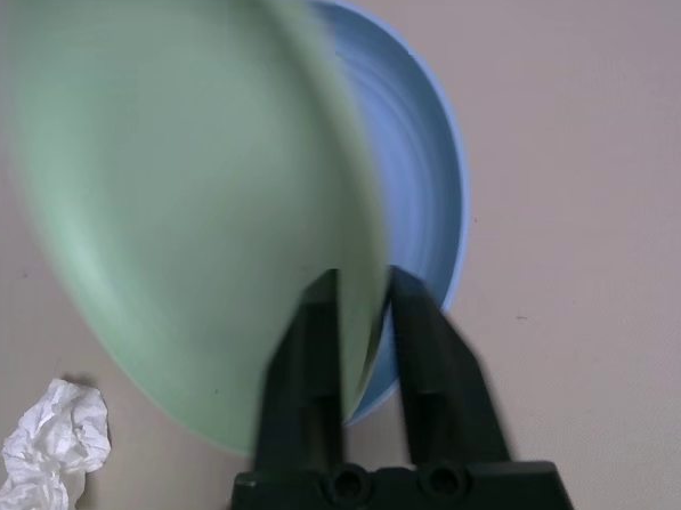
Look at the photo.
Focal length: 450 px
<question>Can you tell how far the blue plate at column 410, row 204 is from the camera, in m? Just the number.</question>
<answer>0.195</answer>
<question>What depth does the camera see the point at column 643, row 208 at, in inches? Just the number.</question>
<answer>6.7</answer>
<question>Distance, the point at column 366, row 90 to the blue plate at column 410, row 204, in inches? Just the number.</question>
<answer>2.3</answer>
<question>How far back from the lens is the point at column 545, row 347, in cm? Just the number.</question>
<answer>17.1</answer>
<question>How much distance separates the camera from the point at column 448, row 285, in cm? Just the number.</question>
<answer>17.8</answer>
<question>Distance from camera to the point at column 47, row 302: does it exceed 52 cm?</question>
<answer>No.</answer>
